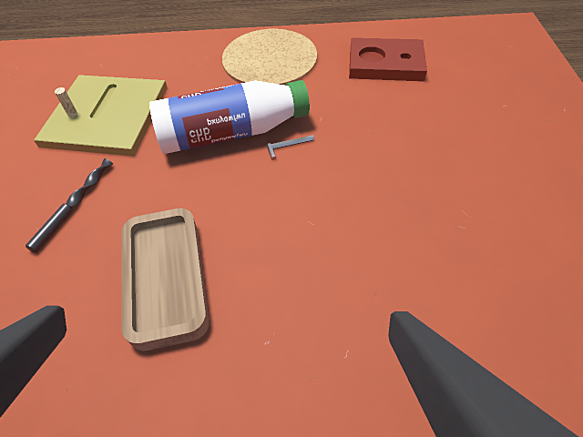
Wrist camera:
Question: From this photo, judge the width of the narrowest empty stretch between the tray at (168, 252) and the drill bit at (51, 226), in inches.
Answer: 2.2

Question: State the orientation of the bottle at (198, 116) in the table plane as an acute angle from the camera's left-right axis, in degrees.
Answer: 16

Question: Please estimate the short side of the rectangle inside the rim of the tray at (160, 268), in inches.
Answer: 1.5

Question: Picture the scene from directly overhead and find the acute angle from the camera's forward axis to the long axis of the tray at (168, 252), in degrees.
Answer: 14

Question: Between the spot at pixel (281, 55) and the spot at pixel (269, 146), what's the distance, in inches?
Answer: 5.2

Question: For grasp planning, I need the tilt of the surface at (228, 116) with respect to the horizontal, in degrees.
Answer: 55

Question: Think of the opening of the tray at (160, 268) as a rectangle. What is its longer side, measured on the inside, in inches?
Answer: 3.3

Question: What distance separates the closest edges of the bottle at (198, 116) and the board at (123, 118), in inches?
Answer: 0.6

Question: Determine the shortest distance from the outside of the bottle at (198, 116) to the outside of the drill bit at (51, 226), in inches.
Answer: 1.7

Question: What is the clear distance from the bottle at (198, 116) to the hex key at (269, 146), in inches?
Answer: 0.4

